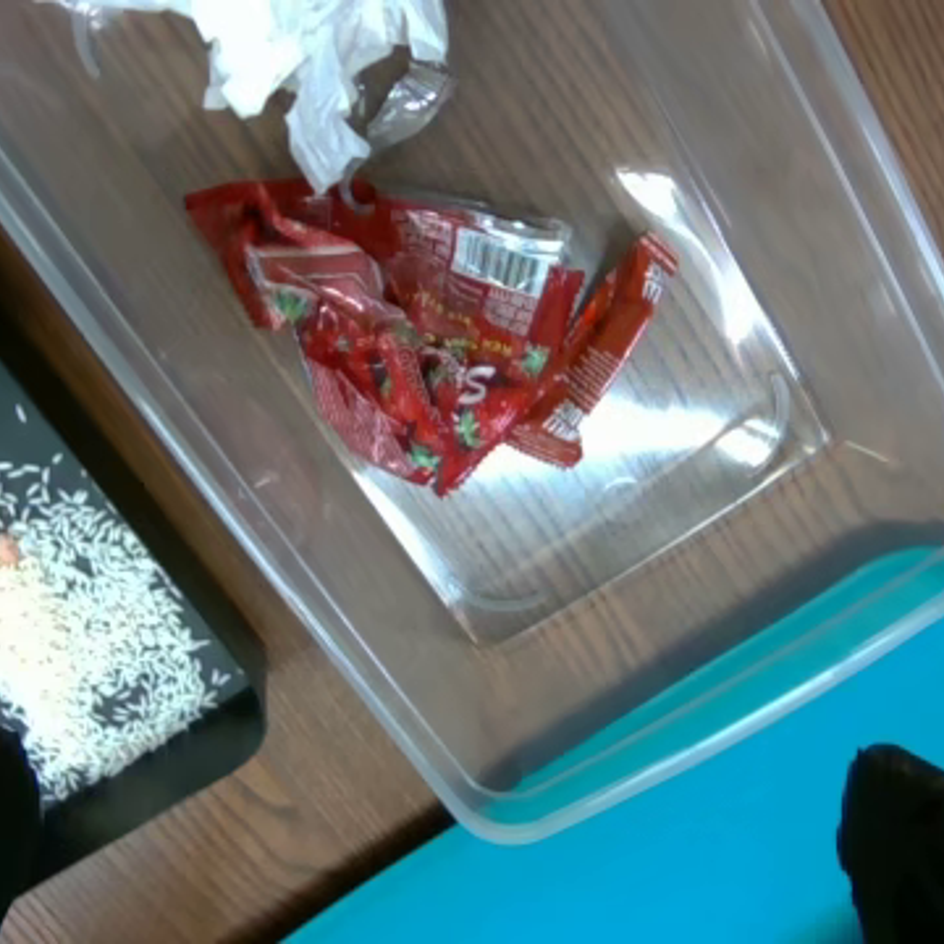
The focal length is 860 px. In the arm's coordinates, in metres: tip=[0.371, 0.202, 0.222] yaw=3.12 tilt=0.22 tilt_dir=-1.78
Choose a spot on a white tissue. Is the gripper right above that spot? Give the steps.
White tissue: pixel (289, 43)
Going straight down, the gripper lands at: (412, 431)
Error right in the image ≈ -0.036 m
Error up in the image ≈ 0.116 m
Image right, in the arm's axes = (cos(yaw), sin(yaw)) = (cos(3.12), sin(3.12)) = (-1.000, 0.022)
Image up, in the arm's axes = (-sin(yaw), cos(yaw)) = (-0.022, -1.000)
Move = error right × image right + error up × image up = -0.036 × (-1.000, 0.022) + 0.116 × (-0.022, -1.000) = (0.033, -0.117) m
Goal = tip + move = (0.371, 0.202) + (0.033, -0.117) = (0.404, 0.085) m
Length of the move = √(0.033² + (-0.117)²) = 0.122 m
Lined up (within 0.02 m)? 0.122 ≥ 0.02, so no
